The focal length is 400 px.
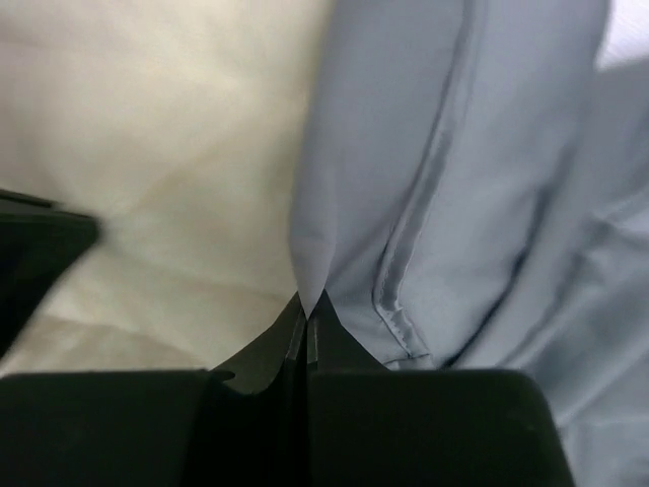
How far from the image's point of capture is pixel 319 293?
138 millimetres

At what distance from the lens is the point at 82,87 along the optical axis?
209 millimetres

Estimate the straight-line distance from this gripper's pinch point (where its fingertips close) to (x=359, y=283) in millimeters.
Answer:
64

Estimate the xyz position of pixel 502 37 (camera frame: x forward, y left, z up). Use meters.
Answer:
(0.186, -0.084, 0.099)

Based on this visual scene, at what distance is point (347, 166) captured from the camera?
0.198m

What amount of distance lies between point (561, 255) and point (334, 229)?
0.414 feet

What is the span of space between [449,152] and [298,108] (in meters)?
0.079

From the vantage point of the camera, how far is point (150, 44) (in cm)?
20.8

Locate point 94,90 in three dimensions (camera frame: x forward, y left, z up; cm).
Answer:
(20.9, 12.2, 8.3)

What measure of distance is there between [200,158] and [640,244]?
0.780ft

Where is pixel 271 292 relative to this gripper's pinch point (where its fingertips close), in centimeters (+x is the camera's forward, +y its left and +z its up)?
(7.3, 2.4, -0.6)

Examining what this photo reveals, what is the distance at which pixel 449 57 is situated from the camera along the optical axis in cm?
18.7

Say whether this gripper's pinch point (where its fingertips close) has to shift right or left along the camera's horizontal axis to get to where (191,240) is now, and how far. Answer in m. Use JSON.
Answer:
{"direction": "left", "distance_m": 0.067}

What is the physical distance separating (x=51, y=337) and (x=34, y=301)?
0.278ft

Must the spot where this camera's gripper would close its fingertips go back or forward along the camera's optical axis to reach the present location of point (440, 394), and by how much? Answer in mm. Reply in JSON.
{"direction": "back", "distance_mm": 117}

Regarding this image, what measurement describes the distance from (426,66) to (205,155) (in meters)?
0.120

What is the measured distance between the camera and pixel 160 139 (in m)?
0.212

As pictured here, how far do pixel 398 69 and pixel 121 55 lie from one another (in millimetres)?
145

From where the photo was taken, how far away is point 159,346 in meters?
0.224

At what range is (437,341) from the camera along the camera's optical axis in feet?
0.713

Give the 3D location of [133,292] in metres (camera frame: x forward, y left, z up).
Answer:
(0.221, 0.106, -0.025)

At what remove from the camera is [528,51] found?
0.190 meters
